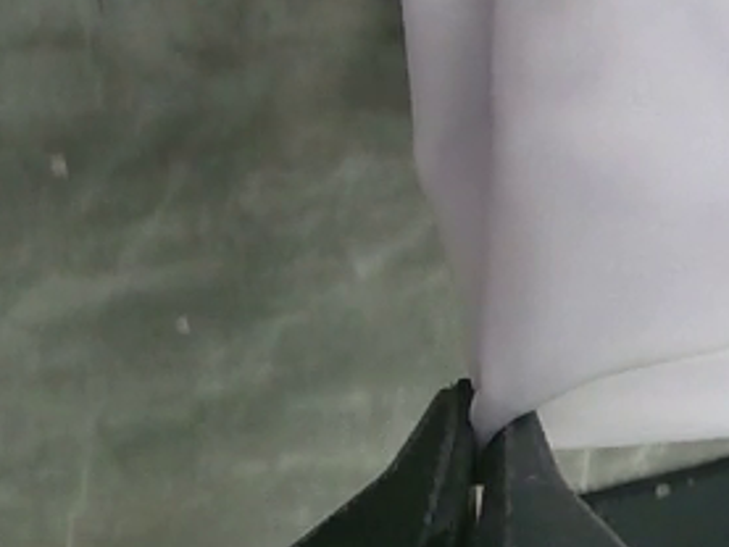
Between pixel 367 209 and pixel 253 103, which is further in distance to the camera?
pixel 367 209

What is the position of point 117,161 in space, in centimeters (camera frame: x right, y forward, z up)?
(-4.2, 18.9, 2.0)

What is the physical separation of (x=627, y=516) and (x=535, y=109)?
202 millimetres

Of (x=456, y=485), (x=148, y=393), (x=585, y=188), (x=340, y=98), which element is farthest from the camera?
(x=148, y=393)

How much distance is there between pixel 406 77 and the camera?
0.204m

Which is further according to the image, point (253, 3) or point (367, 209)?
point (367, 209)

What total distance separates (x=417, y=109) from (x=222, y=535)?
0.118 meters

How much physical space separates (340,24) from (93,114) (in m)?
0.046

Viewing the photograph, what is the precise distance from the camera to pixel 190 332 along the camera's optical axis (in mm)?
217

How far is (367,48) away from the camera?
0.197 m

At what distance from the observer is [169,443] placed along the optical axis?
0.232 metres

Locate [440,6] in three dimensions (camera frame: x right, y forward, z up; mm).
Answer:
(14, 182, 47)

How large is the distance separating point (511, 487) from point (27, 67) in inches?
4.42

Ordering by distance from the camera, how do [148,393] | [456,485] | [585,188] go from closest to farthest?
[456,485]
[585,188]
[148,393]

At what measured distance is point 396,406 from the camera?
25.7cm

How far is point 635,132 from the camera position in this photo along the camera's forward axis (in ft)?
0.595

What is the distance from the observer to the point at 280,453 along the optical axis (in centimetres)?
24.9

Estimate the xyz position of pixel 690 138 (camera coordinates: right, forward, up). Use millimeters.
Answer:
(61, 186, 25)

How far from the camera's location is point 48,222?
191mm

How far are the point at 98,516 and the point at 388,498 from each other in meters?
0.149

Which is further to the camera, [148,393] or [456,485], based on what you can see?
[148,393]

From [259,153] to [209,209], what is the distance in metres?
0.014

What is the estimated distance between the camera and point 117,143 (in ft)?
0.615
